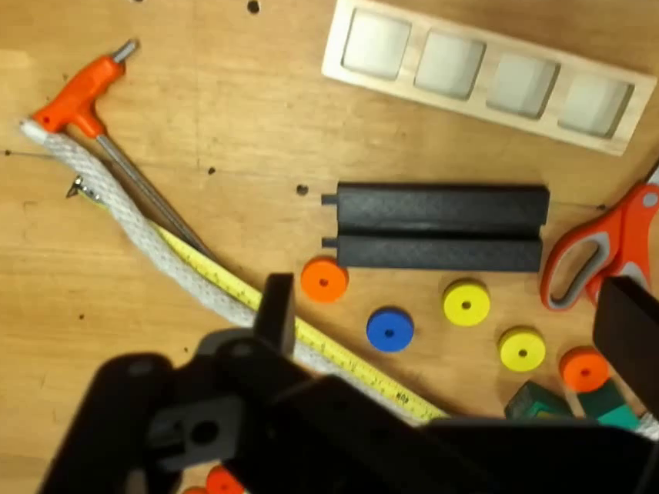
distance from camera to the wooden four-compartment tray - 39 cm.
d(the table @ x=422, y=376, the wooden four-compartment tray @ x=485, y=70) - 26 cm.
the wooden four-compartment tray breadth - 6 cm.
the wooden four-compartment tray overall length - 22 cm.
